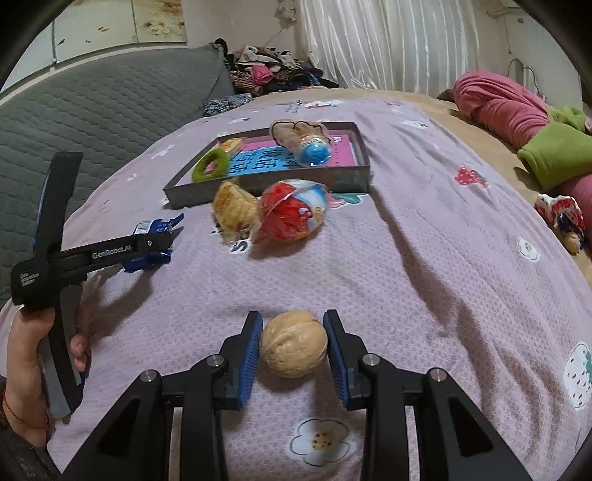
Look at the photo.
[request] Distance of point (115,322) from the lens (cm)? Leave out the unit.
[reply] 16
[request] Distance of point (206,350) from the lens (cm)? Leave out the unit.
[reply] 13
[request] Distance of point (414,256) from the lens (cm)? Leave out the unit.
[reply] 17
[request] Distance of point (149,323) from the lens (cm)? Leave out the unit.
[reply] 15
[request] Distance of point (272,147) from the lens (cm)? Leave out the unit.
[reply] 41
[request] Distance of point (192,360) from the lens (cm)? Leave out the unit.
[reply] 13
